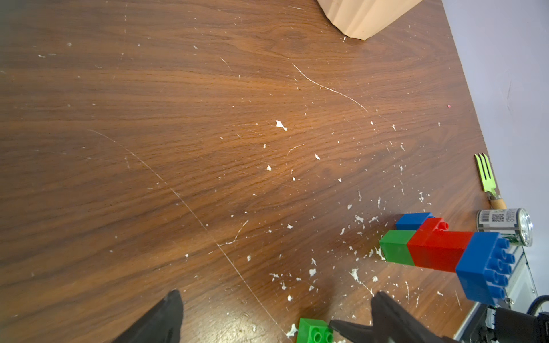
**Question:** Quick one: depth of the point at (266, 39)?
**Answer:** 9.6 in

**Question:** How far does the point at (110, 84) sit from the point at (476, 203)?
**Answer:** 27.2 in

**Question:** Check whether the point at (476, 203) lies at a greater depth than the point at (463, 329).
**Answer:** Yes

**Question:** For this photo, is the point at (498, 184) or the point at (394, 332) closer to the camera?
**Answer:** The point at (394, 332)

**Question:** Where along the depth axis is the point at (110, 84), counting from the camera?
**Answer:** 6.4 in

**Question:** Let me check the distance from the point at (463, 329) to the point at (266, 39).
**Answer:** 22.3 in

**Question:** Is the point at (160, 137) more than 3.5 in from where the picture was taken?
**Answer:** Yes

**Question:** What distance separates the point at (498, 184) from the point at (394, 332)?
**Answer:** 29.0 in

